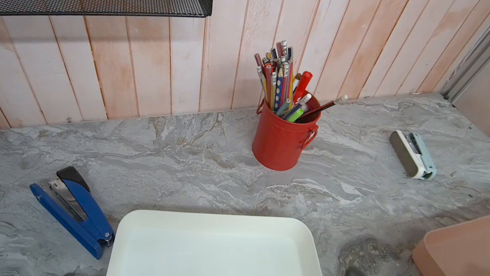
> If the image were flipped only top to bottom, which side of the blue stapler at pixel 77,212 would the small grey stapler at pixel 410,148 be on, left or right?
Right
> To wedge a folded napkin into the gap between the small grey stapler at pixel 410,148 and the blue stapler at pixel 77,212, which side of the small grey stapler at pixel 410,148 should it go against, from the camera's view: left or right?
Left
